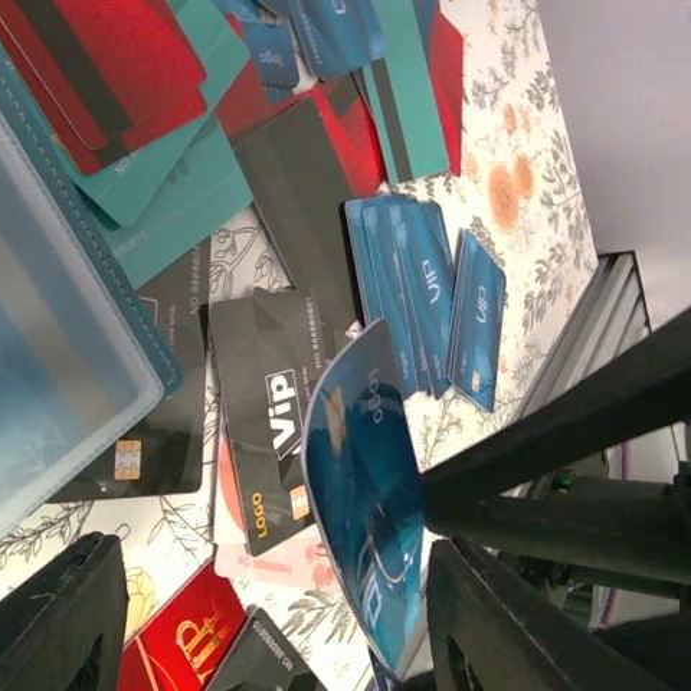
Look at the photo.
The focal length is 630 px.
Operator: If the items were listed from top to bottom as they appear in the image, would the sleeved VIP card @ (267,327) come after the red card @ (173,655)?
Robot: no
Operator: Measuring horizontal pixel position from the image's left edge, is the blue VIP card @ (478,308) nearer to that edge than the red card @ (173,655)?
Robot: no
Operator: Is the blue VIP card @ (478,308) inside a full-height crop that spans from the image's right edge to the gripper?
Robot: yes
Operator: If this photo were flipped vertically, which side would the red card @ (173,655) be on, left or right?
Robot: left
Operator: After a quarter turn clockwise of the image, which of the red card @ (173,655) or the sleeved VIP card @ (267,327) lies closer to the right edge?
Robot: the sleeved VIP card
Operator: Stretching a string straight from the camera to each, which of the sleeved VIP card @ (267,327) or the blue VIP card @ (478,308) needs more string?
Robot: the blue VIP card
